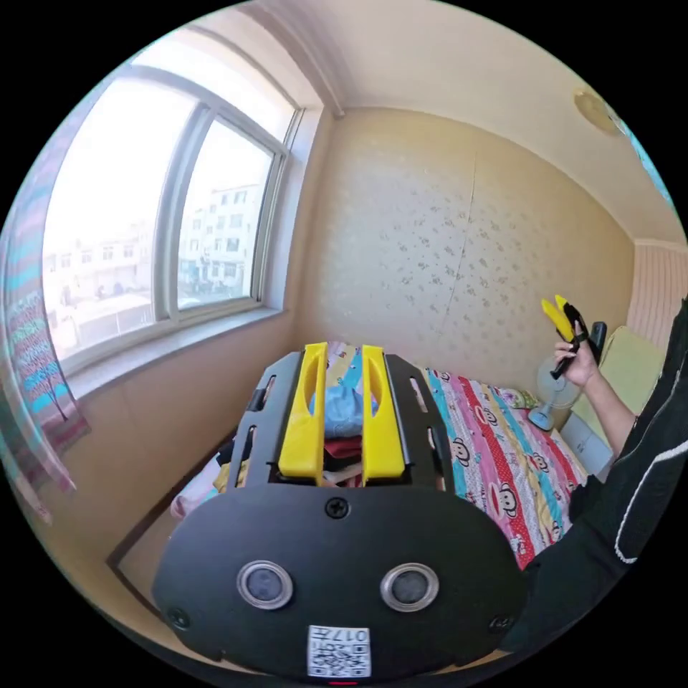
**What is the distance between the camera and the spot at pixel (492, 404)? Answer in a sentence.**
The z-distance from the camera to the spot at pixel (492, 404) is 1.63m.

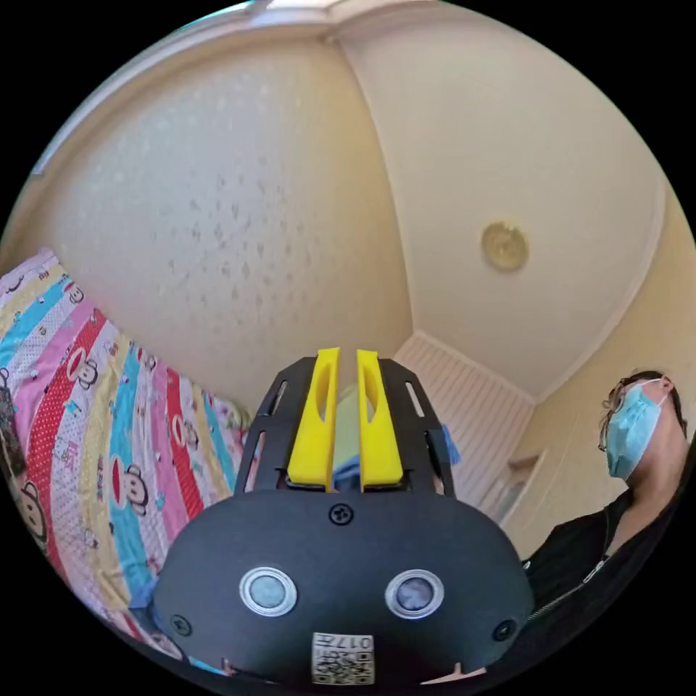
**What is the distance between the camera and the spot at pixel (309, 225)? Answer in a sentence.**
The z-distance from the camera to the spot at pixel (309, 225) is 1.60m.

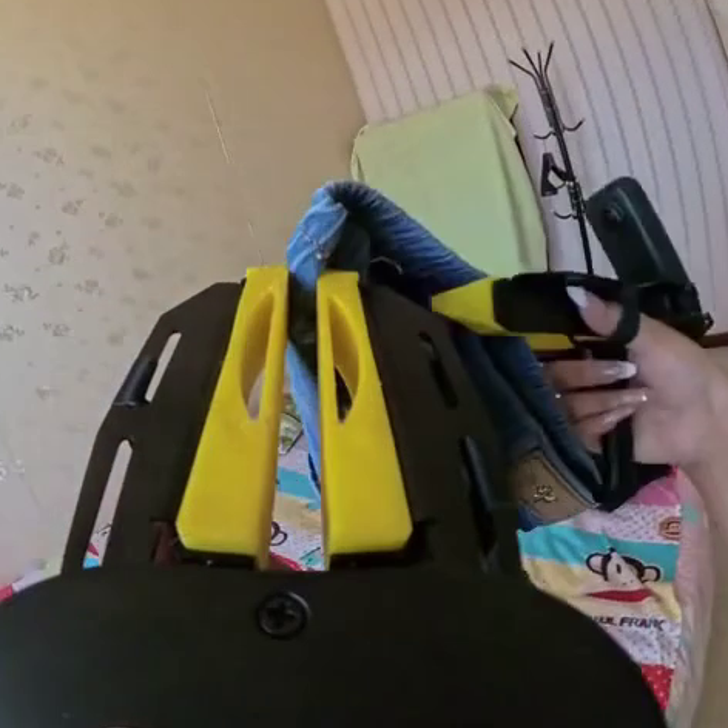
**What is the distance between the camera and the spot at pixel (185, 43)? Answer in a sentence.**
The z-distance from the camera to the spot at pixel (185, 43) is 1.80m.

